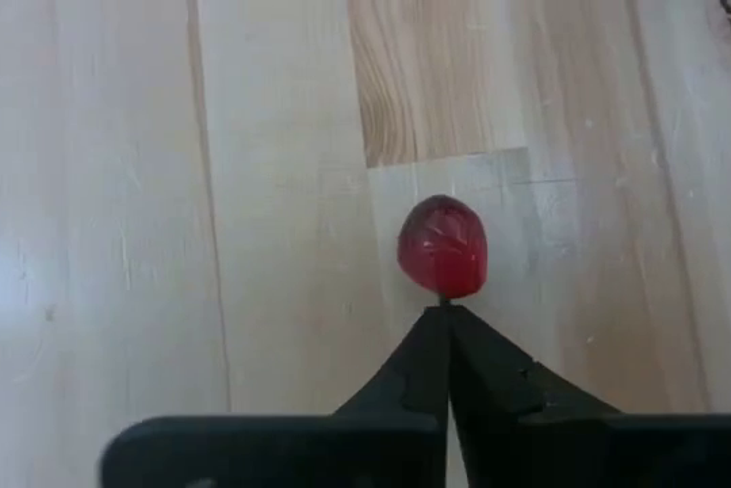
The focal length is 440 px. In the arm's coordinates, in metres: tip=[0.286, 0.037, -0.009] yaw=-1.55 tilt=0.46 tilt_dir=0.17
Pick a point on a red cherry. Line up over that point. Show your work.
Red cherry: at (443, 236)
Spot straight below the gripper: (445, 319)
Error right in the picture ~ -0.002 m
Error up in the picture ~ 0.020 m
Picture right, in the arm's axes = (cos(yaw), sin(yaw)) = (cos(-1.55), sin(-1.55)) = (0.021, -1.000)
Picture up, in the arm's axes = (-sin(yaw), cos(yaw)) = (1.000, 0.021)
Move = error right * picture right + error up * picture up = -0.002 * (0.021, -1.000) + 0.020 * (1.000, 0.021) = (0.020, 0.002) m
New position = tip + move = (0.286, 0.037) + (0.020, 0.002) = (0.306, 0.039) m
Length of the move = sqrt(0.020**2 + 0.002**2) = 0.02010 m
Lined up before moving (within 0.02 m)? 0.02010 >= 0.02, so no
